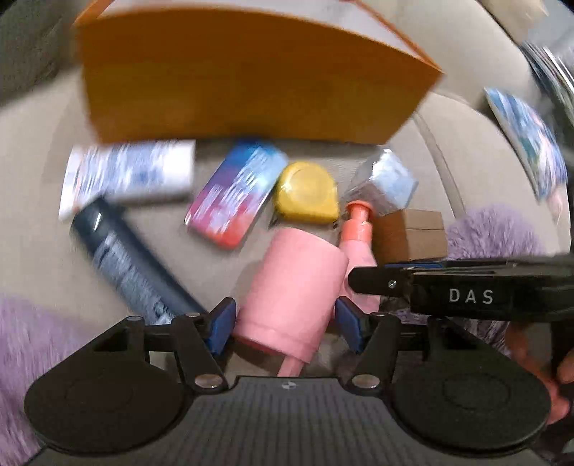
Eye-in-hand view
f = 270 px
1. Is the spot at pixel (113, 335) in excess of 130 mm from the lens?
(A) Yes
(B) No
(B) No
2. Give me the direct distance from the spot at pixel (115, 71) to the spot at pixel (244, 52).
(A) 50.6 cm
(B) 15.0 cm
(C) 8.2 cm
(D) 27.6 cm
(C) 8.2 cm
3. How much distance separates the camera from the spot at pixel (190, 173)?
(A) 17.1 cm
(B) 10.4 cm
(A) 17.1 cm
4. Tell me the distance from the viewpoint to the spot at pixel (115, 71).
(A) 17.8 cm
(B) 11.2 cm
(B) 11.2 cm
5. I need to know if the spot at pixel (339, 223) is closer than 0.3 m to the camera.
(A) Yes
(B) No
(A) Yes
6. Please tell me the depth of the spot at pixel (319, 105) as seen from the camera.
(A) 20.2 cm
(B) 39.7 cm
(A) 20.2 cm
